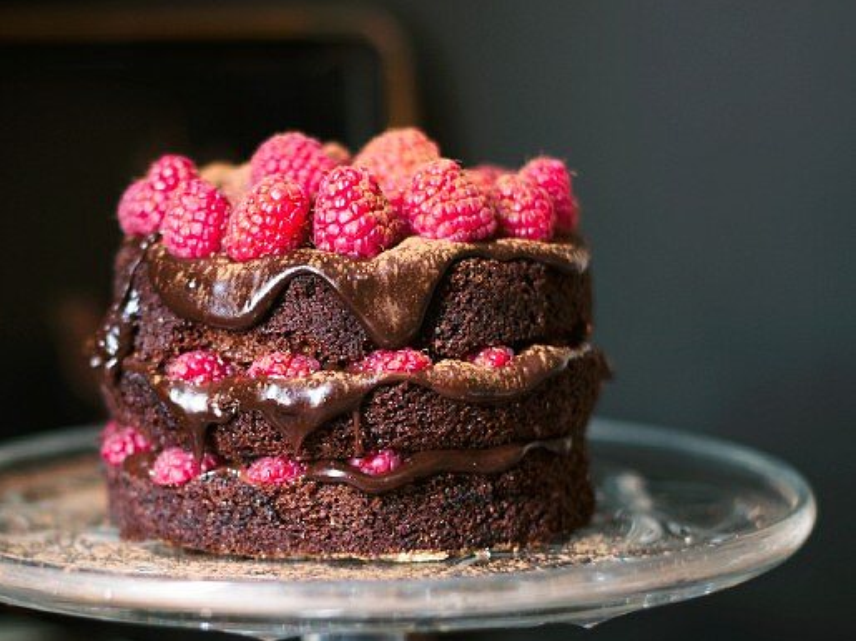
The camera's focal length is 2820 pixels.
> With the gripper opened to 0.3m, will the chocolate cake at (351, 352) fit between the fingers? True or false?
true
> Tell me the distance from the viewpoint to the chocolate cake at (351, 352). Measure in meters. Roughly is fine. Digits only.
0.67
